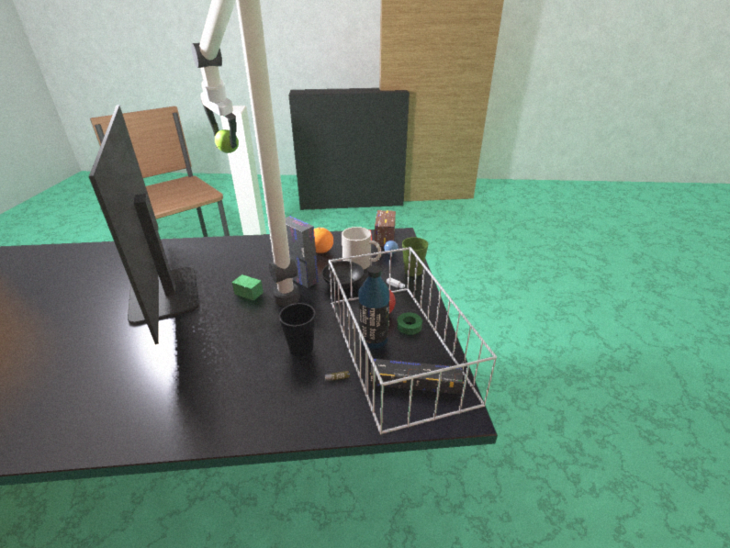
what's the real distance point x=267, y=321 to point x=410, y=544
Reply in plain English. Estimated: 78.7 centimetres.
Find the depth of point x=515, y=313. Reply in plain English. The depth is 206.6 centimetres.
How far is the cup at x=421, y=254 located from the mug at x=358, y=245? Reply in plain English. It comes to 18.2 centimetres.
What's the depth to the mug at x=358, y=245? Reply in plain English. Maybe 116.8 centimetres.
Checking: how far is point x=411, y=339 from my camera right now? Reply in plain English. I'd estimate 96.6 centimetres.
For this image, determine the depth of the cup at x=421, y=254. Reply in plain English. The cup at x=421, y=254 sits about 114.0 centimetres away.
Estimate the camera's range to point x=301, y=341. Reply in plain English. It's 88.9 centimetres away.
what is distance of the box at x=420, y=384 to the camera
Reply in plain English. The camera is 82.8 centimetres from the box at x=420, y=384.
